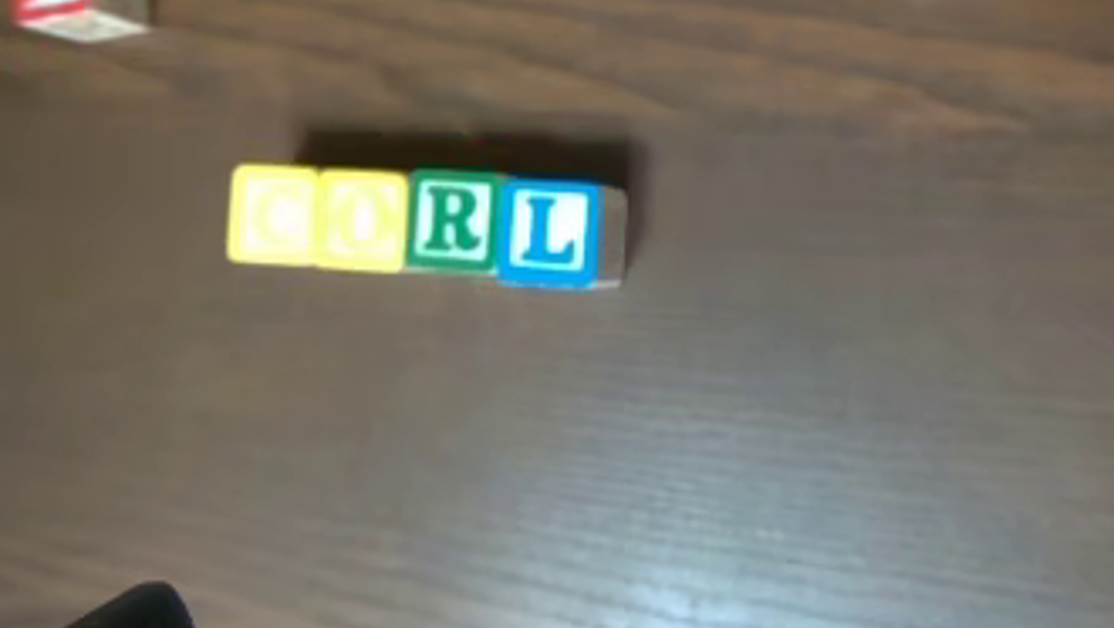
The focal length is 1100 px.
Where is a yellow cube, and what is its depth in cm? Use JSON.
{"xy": [362, 197], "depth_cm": 33.2}
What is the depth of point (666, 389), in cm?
34.3
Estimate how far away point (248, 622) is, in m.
0.371
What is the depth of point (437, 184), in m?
0.327
